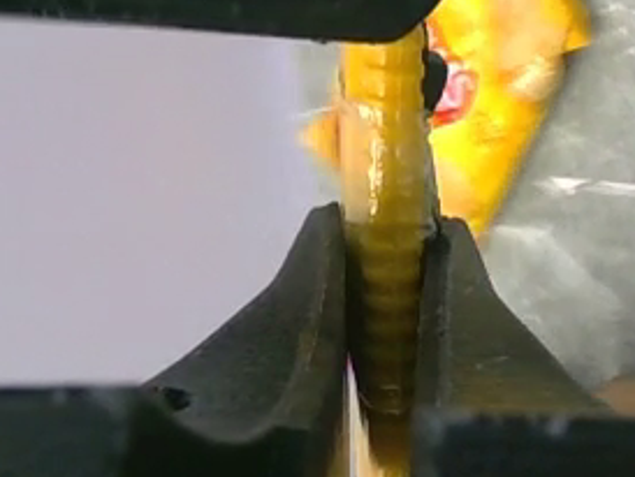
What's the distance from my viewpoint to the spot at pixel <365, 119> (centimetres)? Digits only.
12
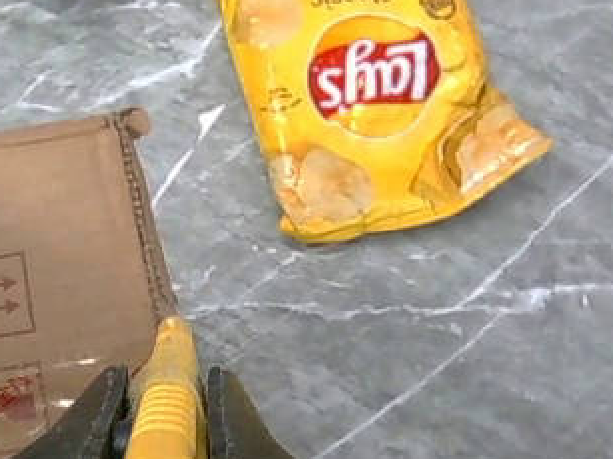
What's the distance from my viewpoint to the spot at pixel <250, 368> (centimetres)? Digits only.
46
